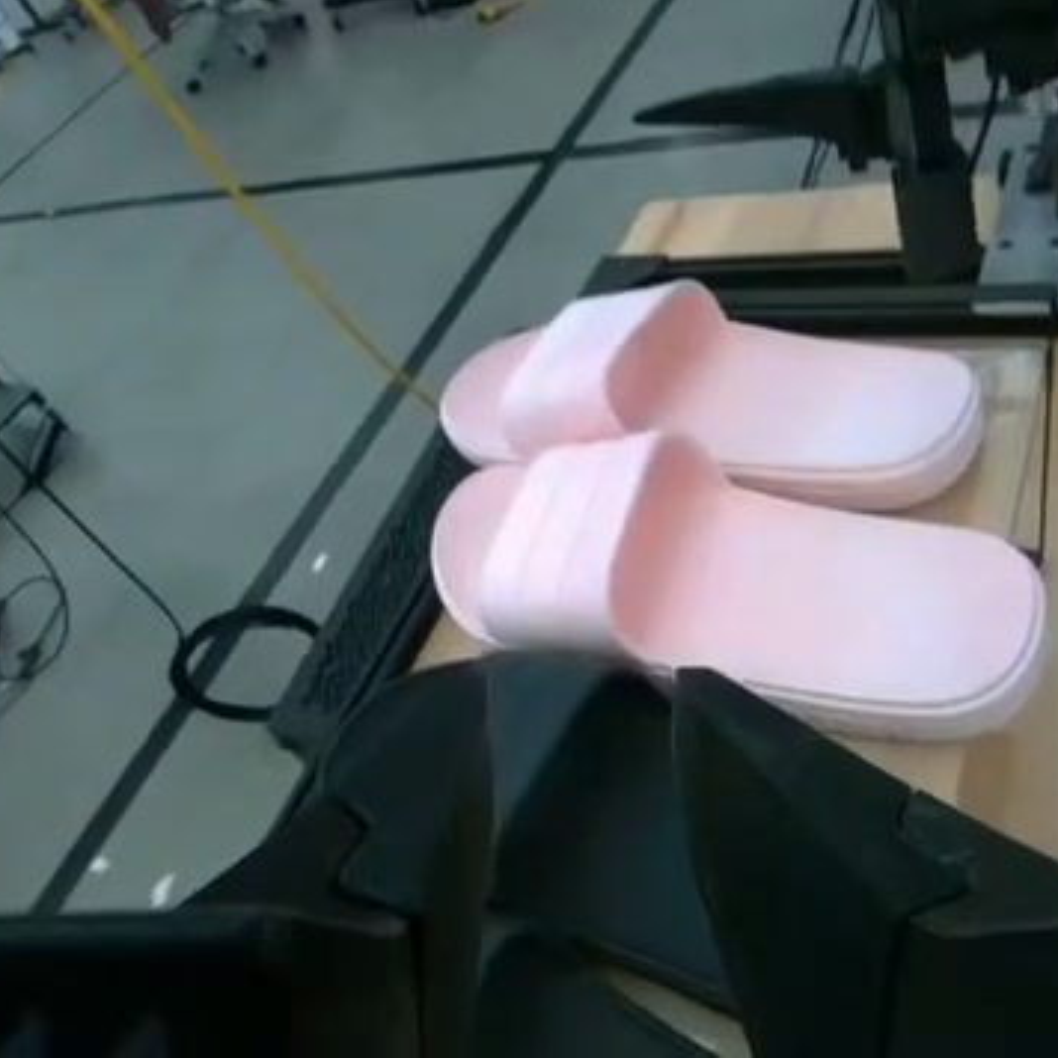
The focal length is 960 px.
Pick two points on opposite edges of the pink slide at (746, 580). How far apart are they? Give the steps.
Actual size ≈ 25.0 cm
Edge pixels: (443, 508), (1038, 651)
Size in pixels = √((1038 - 443)² + (651 - 508)²) = 612 px
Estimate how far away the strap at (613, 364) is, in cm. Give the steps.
Actual size ≈ 9.2 cm
Edge pixels: (503, 390), (697, 345)
Size in pixels = √((697 - 503)² + (390 - 345)²) = 199 px
Depth = focal length · actual size / size in pixels = 960 · 9.2 / 199 = 44.4 cm
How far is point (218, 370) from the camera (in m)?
2.699
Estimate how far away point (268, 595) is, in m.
2.025
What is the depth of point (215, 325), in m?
2.871
